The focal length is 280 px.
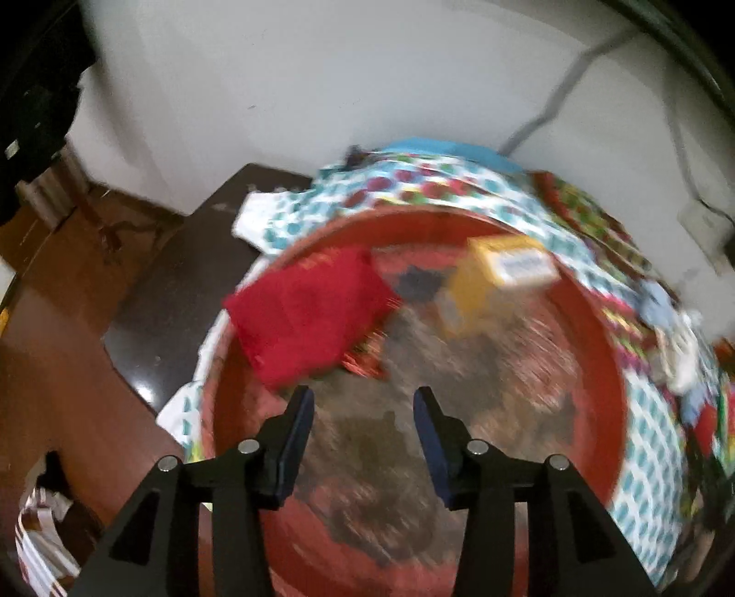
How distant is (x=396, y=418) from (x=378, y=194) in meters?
0.201

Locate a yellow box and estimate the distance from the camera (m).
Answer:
[500, 275], 0.132 m

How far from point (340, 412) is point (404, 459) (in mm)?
54

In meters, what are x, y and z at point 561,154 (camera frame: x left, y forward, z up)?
(-0.255, 0.248, 0.204)

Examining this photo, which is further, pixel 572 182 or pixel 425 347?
pixel 572 182

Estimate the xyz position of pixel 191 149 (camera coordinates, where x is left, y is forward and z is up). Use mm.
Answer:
(461, 560, 448)

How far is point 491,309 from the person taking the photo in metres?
0.160

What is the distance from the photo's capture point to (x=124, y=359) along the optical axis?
1.045 ft

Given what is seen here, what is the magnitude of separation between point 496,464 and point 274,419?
7.3cm

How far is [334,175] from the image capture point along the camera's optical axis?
1.238ft

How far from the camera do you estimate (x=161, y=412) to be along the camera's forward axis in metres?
0.289

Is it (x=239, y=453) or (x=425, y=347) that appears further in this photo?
(x=425, y=347)

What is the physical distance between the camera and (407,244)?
24.0 centimetres

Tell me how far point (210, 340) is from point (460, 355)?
0.314m

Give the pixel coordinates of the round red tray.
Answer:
(611,367)

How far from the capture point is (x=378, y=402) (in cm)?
18.4

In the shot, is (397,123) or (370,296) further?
(397,123)

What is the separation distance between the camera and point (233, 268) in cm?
39.7

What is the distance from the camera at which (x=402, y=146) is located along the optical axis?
30.2cm

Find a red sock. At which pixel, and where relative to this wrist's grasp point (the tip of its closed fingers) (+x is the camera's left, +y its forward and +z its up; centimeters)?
(308, 312), offset (3.1, 3.4, 3.6)
